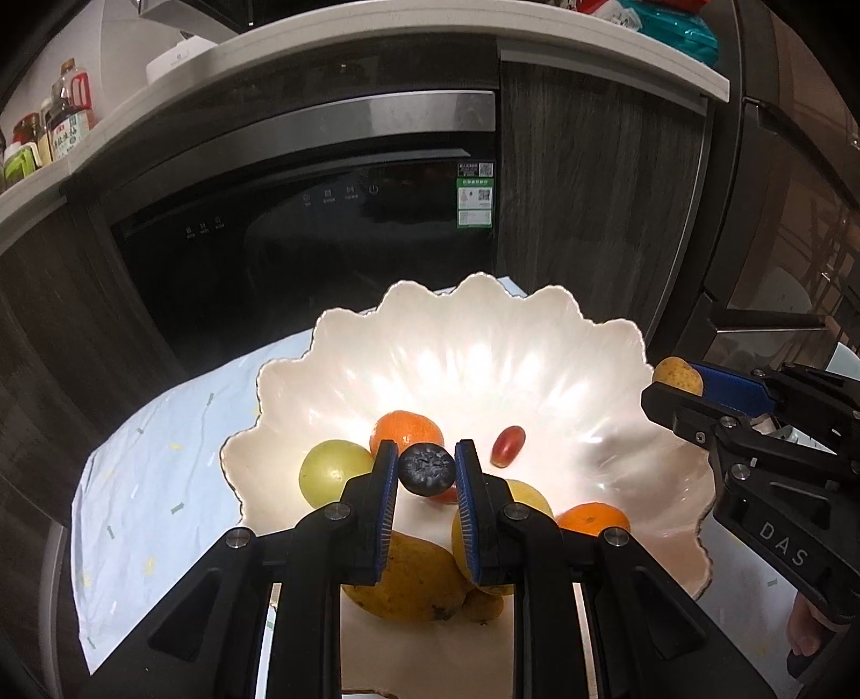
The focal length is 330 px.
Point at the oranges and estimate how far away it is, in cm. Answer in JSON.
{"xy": [406, 430], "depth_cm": 18.4}
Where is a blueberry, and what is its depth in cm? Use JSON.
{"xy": [427, 469], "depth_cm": 11.1}
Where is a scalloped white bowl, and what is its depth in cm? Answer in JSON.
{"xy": [591, 344], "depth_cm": 22.3}
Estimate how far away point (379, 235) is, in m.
0.388
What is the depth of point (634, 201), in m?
0.343
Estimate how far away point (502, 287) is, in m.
0.249
